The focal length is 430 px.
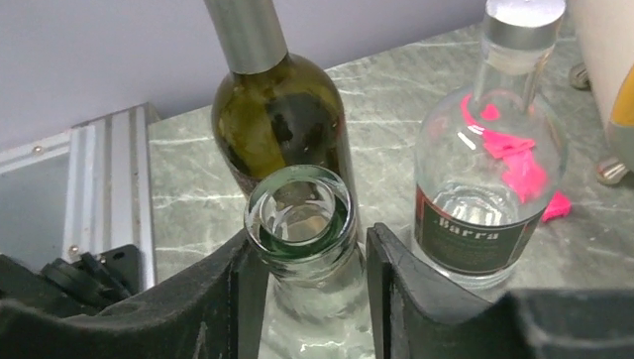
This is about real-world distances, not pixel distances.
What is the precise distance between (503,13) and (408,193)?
0.793 ft

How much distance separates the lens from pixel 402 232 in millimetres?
386

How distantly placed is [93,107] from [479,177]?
0.465 m

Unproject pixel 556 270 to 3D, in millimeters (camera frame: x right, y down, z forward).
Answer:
(198, 75, 345)

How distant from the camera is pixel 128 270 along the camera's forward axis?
0.397 meters

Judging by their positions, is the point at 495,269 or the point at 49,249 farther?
the point at 49,249

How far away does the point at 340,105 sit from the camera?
0.768 ft

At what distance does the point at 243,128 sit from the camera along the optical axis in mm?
216

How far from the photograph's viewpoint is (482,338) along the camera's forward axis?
0.039 meters

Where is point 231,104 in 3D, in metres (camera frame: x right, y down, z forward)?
(-0.042, -0.037, 0.215)

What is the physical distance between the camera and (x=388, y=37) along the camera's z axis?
0.540 meters

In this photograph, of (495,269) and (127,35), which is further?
(127,35)

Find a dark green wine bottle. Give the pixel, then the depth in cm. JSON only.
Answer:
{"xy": [276, 112], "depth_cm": 21.1}

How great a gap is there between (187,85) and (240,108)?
0.347 m

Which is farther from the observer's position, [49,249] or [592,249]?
[49,249]

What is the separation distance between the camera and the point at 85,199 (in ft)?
1.528

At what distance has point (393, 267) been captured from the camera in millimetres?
99

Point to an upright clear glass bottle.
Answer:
(304, 231)

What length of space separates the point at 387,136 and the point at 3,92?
42.4 cm
